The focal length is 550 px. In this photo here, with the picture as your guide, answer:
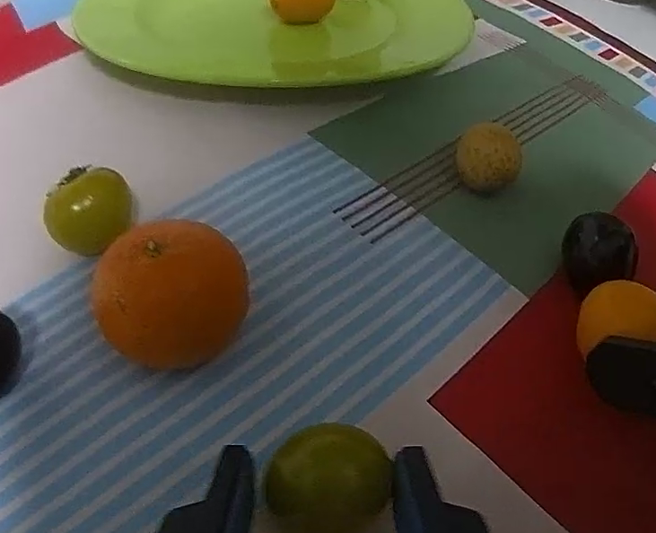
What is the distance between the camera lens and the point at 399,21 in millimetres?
290

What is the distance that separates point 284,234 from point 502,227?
3.15 inches

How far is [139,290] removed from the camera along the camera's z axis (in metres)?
0.126

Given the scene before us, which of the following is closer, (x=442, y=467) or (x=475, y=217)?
(x=442, y=467)

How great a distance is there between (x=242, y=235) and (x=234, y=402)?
0.200ft

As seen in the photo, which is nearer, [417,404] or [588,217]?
[417,404]

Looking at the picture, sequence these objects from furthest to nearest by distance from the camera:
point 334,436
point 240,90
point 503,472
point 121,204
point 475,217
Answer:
point 240,90
point 475,217
point 121,204
point 503,472
point 334,436

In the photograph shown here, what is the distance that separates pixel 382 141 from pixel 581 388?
0.411 feet

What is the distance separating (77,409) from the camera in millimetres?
134

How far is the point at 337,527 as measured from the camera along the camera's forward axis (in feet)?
0.350

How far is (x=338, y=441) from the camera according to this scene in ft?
0.366

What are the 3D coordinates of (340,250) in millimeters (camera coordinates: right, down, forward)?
(4, -5, 180)

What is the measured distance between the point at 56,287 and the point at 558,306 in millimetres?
164

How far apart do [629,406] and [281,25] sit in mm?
249

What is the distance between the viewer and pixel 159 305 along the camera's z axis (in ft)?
0.413

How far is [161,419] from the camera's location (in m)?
0.136

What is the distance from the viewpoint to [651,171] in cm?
23.9

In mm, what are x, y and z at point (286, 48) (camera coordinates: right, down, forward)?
(-20, -109, 261)

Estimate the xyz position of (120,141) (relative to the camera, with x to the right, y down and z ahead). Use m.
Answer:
(-0.084, -0.052, 0.210)

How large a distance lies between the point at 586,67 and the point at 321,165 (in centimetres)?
21.3

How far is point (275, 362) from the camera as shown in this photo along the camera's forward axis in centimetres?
15.1

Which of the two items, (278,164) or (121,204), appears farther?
(278,164)

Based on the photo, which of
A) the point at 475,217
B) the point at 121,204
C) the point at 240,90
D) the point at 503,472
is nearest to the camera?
the point at 503,472
